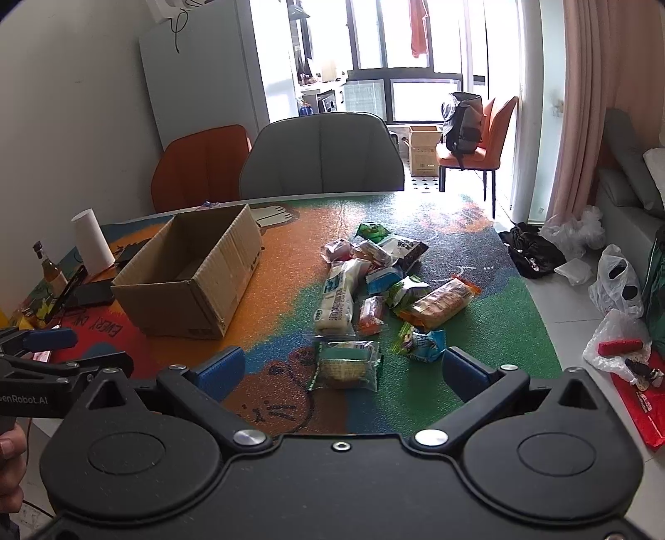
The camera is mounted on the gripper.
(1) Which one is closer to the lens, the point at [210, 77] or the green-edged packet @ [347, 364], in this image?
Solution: The green-edged packet @ [347, 364]
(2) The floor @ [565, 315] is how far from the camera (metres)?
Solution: 1.221 metres
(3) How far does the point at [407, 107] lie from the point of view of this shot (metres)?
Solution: 2.883 metres
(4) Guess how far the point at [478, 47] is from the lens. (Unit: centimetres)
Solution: 216.5 centimetres
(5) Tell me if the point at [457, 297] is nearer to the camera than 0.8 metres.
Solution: Yes
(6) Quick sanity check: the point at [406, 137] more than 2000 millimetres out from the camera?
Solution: Yes
